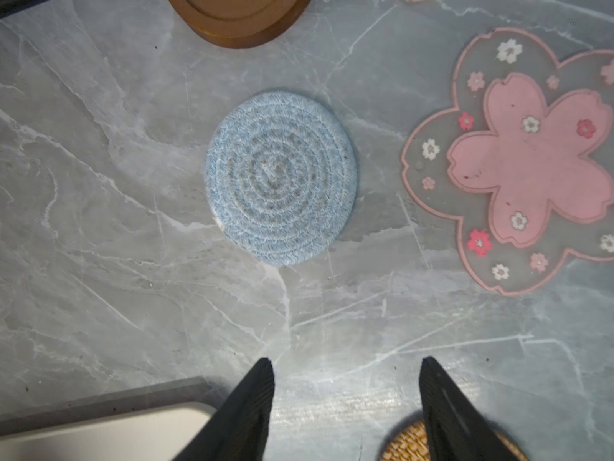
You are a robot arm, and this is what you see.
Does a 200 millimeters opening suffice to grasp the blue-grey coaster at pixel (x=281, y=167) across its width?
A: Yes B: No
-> A
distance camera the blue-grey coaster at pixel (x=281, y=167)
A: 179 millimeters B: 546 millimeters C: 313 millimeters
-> A
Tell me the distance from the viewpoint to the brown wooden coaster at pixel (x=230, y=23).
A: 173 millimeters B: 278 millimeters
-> A
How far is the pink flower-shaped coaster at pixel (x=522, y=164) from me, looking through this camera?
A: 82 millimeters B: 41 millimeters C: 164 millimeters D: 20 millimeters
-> C
